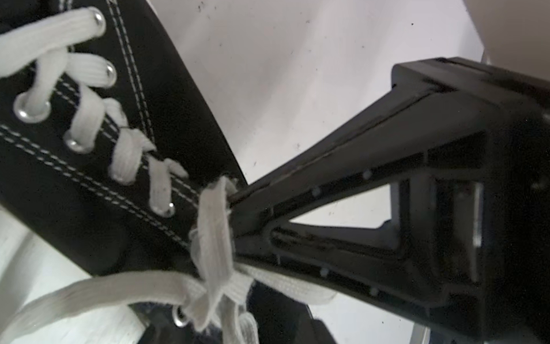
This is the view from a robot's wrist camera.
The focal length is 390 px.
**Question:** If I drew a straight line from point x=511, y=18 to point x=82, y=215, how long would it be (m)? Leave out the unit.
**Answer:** 0.142

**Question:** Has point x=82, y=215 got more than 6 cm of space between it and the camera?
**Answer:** yes

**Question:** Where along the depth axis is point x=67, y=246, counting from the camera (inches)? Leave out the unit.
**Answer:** 4.8

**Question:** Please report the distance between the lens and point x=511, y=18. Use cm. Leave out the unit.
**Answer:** 11.5

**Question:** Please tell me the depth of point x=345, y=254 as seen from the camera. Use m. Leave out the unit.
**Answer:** 0.133

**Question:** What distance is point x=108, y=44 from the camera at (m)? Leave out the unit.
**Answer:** 0.127

